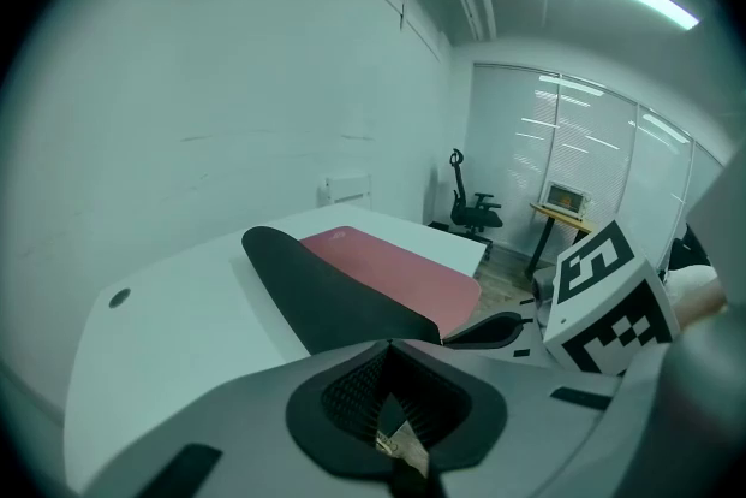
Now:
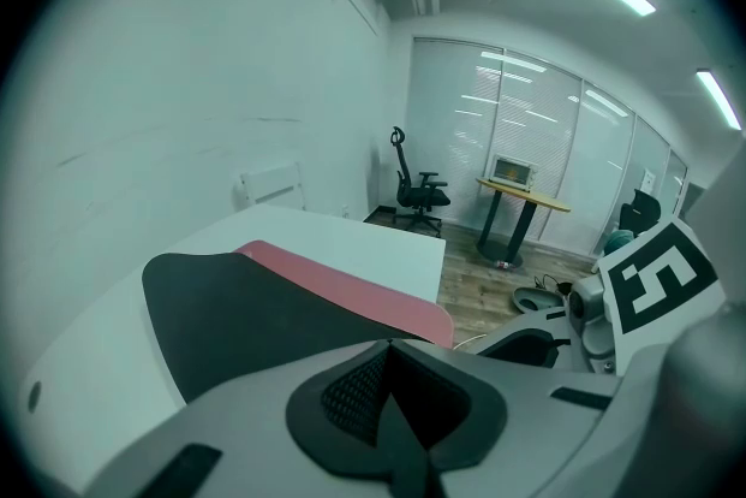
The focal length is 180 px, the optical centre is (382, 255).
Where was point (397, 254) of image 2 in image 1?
[447, 248]
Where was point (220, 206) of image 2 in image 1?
[306, 200]
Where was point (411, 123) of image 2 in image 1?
[471, 146]
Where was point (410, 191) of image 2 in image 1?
[464, 210]
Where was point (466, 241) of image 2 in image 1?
[515, 265]
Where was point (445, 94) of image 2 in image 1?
[503, 118]
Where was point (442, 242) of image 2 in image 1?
[482, 247]
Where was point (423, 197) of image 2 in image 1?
[476, 217]
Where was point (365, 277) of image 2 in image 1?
[425, 257]
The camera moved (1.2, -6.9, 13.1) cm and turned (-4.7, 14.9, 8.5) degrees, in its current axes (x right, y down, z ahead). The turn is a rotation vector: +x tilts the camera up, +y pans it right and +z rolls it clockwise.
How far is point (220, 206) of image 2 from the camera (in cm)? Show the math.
Same point in image 1: (306, 200)
Lens distortion: too large to triangulate
Depth ≈ 53.8 cm
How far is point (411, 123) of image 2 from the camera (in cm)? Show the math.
Same point in image 1: (471, 146)
Lens distortion: too large to triangulate
Depth ≈ 203.1 cm
